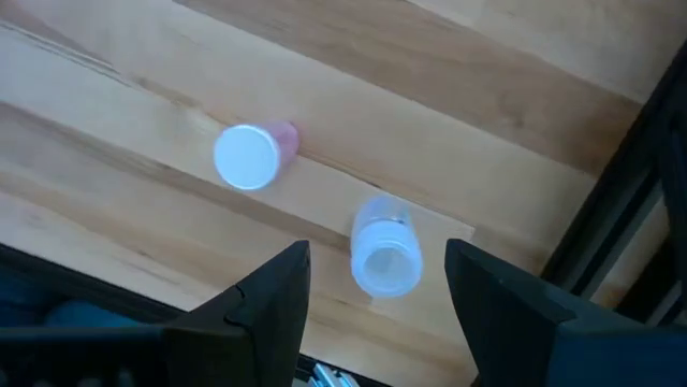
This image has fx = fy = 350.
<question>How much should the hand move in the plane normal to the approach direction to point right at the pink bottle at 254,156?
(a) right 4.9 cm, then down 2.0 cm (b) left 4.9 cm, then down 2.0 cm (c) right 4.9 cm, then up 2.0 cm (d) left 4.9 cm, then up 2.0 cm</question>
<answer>(d) left 4.9 cm, then up 2.0 cm</answer>
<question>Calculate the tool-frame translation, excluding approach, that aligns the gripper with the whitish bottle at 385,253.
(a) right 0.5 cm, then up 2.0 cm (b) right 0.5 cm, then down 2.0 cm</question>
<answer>(b) right 0.5 cm, then down 2.0 cm</answer>
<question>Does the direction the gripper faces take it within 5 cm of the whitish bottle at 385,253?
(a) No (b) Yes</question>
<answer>(b) Yes</answer>
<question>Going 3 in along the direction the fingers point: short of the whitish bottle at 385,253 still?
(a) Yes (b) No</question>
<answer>(b) No</answer>
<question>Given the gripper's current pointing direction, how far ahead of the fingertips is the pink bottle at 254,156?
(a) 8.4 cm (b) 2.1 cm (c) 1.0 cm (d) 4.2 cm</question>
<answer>(d) 4.2 cm</answer>
